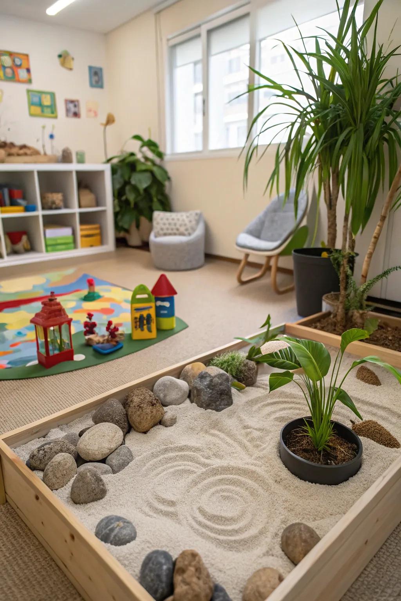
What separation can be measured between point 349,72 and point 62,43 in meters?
4.25

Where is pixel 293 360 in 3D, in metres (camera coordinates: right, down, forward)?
(0.32, 0.20, 1.43)

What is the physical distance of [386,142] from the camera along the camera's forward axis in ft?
7.05

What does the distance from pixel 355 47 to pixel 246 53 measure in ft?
7.41

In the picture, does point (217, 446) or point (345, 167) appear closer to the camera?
point (217, 446)

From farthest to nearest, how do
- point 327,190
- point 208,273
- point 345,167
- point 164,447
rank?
point 208,273 > point 327,190 > point 345,167 > point 164,447

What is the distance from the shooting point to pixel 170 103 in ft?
15.4

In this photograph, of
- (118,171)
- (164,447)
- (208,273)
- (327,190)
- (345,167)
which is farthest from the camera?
(118,171)

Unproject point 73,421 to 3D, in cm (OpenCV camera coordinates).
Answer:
(-45, 43, 150)

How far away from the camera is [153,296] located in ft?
7.82

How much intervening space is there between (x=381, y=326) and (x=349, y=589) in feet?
5.05

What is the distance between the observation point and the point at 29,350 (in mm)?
2227

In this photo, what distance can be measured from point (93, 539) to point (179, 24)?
472 cm

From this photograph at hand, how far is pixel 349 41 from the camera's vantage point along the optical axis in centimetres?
206

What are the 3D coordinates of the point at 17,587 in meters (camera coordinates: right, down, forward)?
(-0.43, 0.68, 1.00)

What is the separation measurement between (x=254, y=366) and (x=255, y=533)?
797mm

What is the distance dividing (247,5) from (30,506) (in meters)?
4.07

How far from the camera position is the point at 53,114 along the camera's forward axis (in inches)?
196

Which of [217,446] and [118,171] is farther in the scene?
[118,171]

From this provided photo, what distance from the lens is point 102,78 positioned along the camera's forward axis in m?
5.34

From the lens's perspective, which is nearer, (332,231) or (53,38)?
(332,231)

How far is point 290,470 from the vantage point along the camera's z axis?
1261 mm

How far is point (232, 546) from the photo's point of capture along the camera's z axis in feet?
3.37
